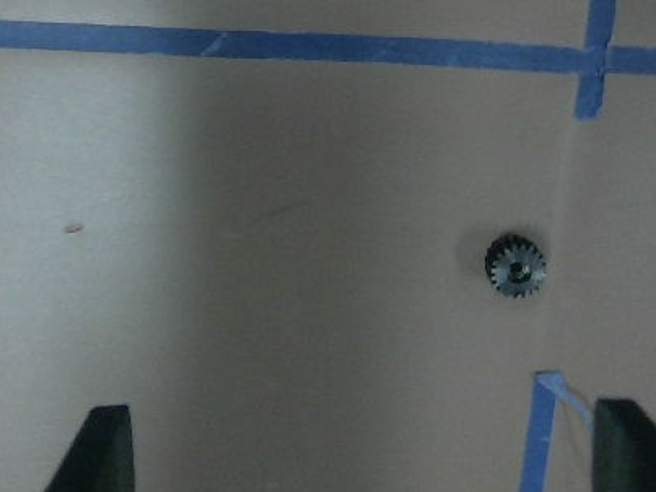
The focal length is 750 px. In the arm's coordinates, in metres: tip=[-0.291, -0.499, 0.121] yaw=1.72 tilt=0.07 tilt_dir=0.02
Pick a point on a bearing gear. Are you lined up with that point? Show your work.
Bearing gear: at (516, 269)
Spot straight below the gripper: (336, 234)
Offset right in the image ≈ 0.069 m
Offset up in the image ≈ -0.014 m
Image right, in the arm's axes = (cos(yaw), sin(yaw)) = (cos(1.72), sin(1.72)) = (-0.149, 0.989)
Image up, in the arm's axes = (-sin(yaw), cos(yaw)) = (-0.989, -0.149)
Move = offset right × image right + offset up × image up = 0.069 × (-0.149, 0.989) + (-0.014) × (-0.989, -0.149) = (0.004, 0.070) m
Goal = tip + move = (-0.291, -0.499) + (0.004, 0.070) = (-0.287, -0.429) m
Distance to move = √(0.004² + 0.070²) = 0.070 m
Lined up (within 0.02 m)? 0.070 ≥ 0.02, so no
